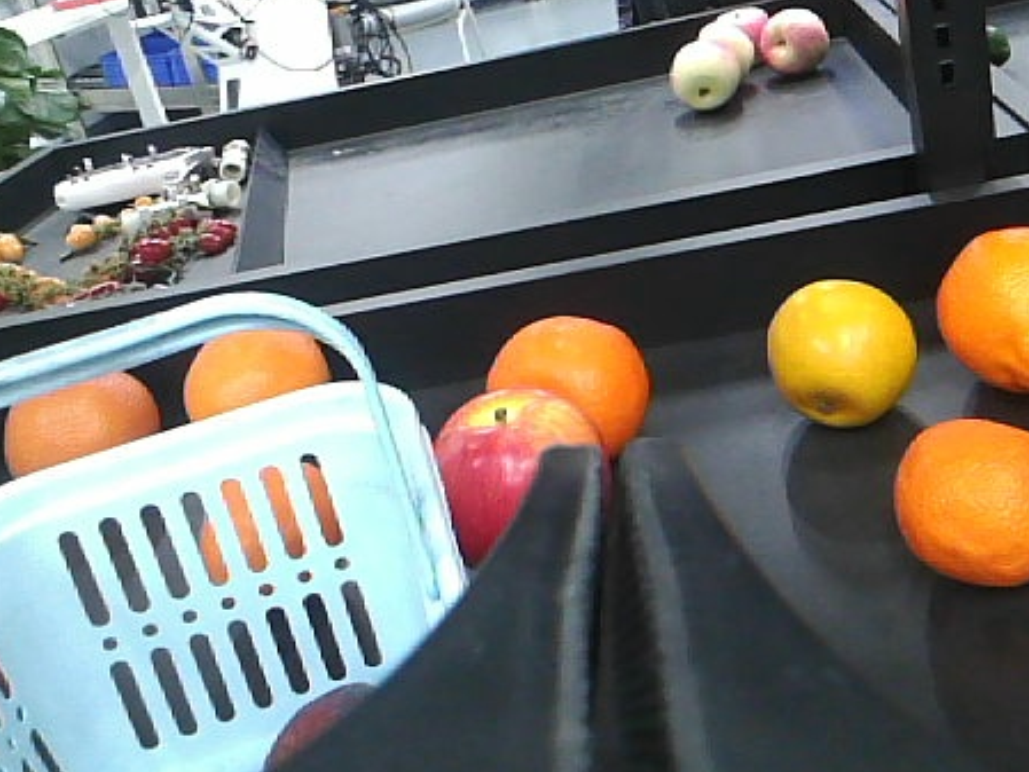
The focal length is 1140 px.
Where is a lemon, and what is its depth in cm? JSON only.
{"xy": [839, 337], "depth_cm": 62.1}
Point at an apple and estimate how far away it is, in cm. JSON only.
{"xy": [794, 40], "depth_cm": 136.0}
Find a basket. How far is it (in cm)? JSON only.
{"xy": [69, 679], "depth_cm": 47.0}
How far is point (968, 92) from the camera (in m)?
0.770
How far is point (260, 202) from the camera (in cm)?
129.9
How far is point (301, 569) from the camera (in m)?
0.491
